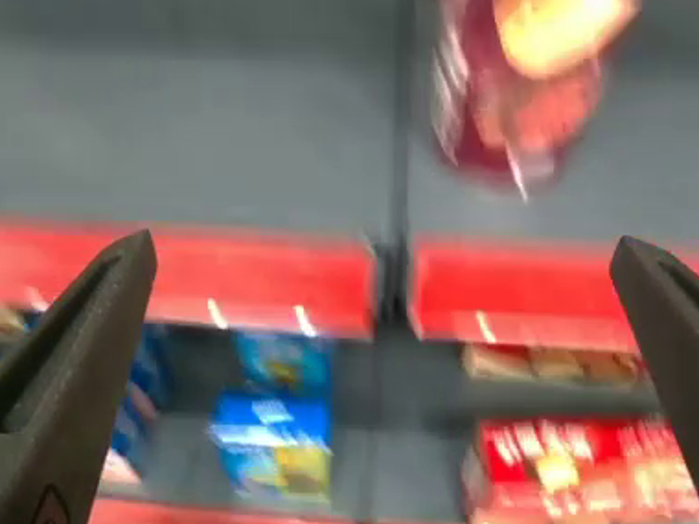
[INFO] the spot at [76, 458] depth from viewpoint: 8.5 centimeters
[INFO] farthest of the spot at [363, 469] and the spot at [205, 50]: the spot at [363, 469]
[INFO] camera-to-spot at [528, 254] distance: 26.6 centimeters
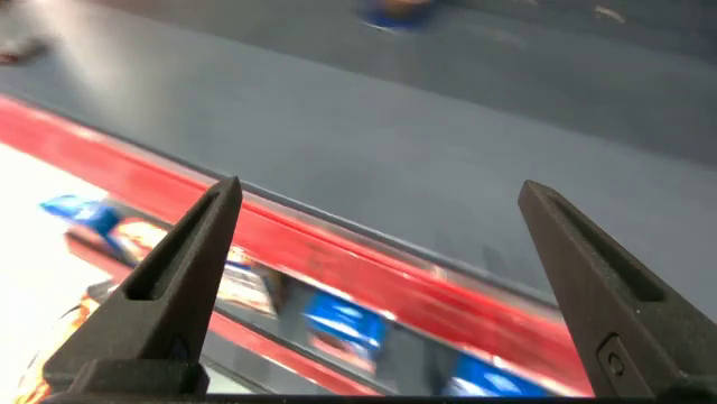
[INFO] the spot at [517, 268] depth from viewpoint: 20.3 centimeters
[INFO] farthest of the spot at [513, 333] and the spot at [159, 177]: the spot at [159, 177]
[INFO] camera-to-spot at [372, 360] distance: 49.1 centimeters
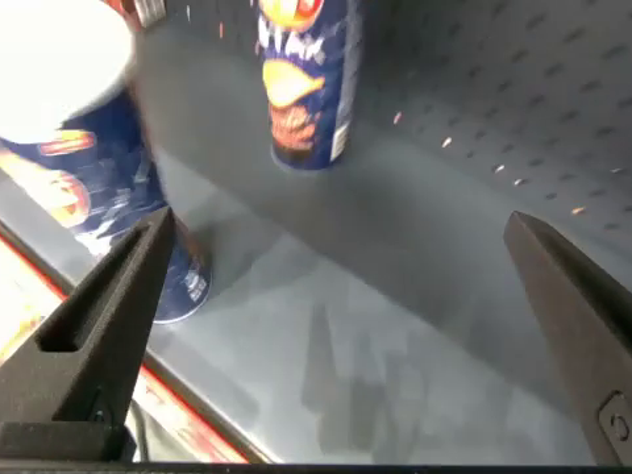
[INFO] the spot at [378, 140] depth from viewpoint: 44.0 centimeters
[INFO] camera-to-spot at [615, 29] distance: 27.7 centimeters
